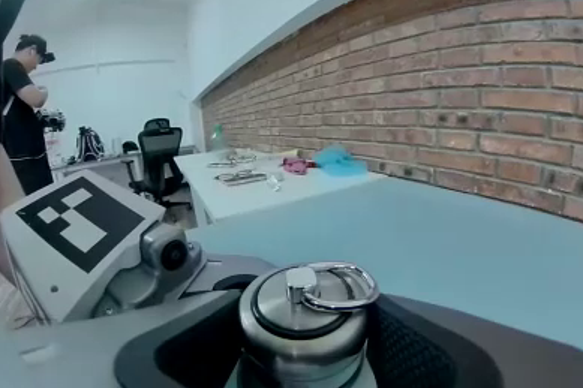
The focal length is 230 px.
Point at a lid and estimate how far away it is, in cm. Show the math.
Location: (281, 309)
Edges: (304, 267), (304, 337)
Span in the image = 337 - 267 = 70 px
Actual span ≈ 2.6 cm
Depth = focal length * actual span / span in the image = 230 * 2.6 / 70 = 8.5 cm
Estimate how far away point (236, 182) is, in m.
0.71
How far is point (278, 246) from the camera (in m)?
0.37
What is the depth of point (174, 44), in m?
2.85
